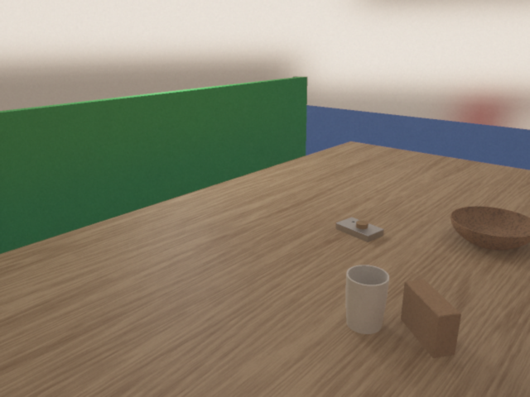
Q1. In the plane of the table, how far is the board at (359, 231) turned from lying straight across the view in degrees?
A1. about 51 degrees

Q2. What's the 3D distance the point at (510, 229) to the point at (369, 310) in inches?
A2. about 14.1 inches

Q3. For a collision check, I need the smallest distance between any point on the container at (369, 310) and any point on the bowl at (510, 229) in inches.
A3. about 8.8 inches

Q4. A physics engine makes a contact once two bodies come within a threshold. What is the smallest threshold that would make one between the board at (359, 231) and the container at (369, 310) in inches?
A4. about 7.2 inches

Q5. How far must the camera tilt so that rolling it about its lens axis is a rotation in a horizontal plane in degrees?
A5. about 70 degrees

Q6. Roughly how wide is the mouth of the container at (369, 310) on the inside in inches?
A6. about 1.5 inches

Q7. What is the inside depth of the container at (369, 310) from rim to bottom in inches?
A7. about 2.0 inches

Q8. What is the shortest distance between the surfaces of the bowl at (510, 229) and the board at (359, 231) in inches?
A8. about 3.8 inches

